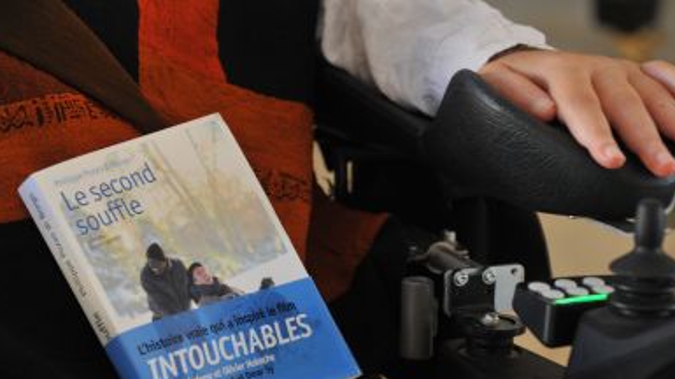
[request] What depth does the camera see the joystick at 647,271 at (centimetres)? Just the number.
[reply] 117.9
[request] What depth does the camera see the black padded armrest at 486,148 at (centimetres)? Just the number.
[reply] 133.7
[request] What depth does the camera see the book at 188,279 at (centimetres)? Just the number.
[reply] 131.3
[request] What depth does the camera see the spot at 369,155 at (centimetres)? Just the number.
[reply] 154.1
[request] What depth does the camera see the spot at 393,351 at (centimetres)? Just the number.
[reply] 147.5
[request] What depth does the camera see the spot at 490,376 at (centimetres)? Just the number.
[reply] 131.7
